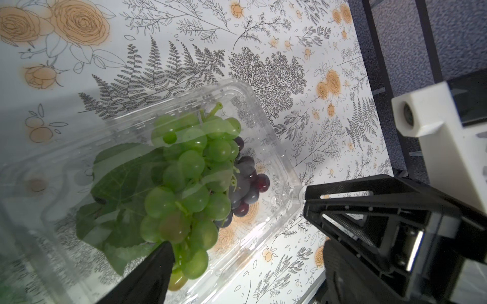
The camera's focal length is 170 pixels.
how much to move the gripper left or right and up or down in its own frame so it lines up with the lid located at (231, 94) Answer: left by 1.8 cm; up by 4.9 cm
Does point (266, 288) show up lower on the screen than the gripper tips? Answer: yes
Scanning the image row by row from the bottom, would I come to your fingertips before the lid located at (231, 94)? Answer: yes
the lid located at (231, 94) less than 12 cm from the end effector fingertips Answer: no
